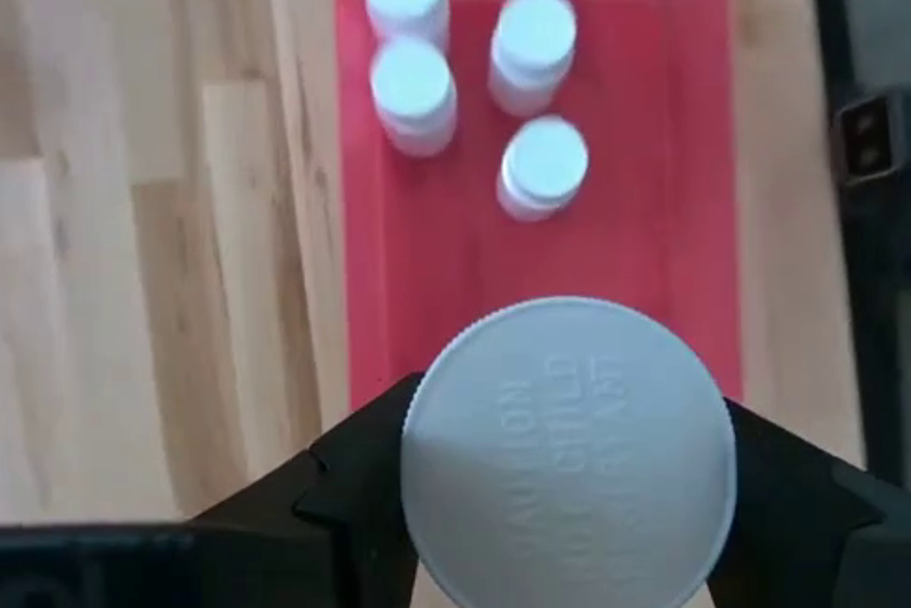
Prompt: The smooth white bottle at (408, 2) relative to the end effector axis, up/down, as seen from the wrist camera? [inches]
Response: Moving 3.6 inches up aligns it.

Prompt: If I wanted my jaws lined up with the smooth white bottle at (408, 2), how far would I slide sideways? [inches]
Response: Best guess: 2.2 inches left.

Prompt: gap between jaw tips and the white cap at (569, 433)? [inches]
Response: The fingertips are 1.2 inches from the white cap at (569, 433).

